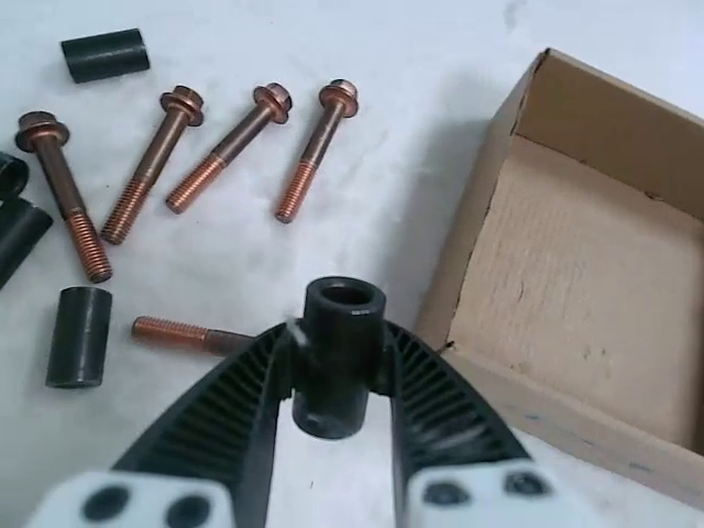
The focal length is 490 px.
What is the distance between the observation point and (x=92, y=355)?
17.8 cm

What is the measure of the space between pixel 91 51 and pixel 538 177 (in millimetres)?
223

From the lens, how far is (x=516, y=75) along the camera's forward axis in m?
0.29

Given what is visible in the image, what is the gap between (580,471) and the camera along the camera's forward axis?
0.692 feet

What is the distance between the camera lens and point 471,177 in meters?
0.25

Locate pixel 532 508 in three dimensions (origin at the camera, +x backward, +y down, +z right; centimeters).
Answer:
(-7.2, 3.5, 2.5)

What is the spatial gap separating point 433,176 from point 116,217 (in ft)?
0.49

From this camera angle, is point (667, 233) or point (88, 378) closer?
point (88, 378)

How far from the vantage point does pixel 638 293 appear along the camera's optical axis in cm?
24.8

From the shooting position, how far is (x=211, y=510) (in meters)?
0.07

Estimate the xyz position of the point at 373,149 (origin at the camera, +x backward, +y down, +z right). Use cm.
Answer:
(-25.5, -5.9, 0.6)

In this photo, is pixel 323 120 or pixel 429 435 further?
pixel 323 120

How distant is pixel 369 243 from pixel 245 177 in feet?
0.22

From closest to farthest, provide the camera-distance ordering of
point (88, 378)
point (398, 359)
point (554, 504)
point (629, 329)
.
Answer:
1. point (554, 504)
2. point (398, 359)
3. point (88, 378)
4. point (629, 329)

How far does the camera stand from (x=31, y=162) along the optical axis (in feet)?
0.71

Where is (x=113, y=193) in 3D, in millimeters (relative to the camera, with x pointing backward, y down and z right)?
(-220, -32, -110)

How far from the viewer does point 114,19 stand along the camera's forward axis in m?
0.26

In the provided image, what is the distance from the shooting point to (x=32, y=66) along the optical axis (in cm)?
23.7

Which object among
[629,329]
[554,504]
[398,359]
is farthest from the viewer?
[629,329]

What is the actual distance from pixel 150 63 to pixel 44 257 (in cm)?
11.1

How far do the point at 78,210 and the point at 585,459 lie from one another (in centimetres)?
23.3

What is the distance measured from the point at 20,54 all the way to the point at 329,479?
0.798 ft

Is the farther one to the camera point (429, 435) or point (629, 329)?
point (629, 329)
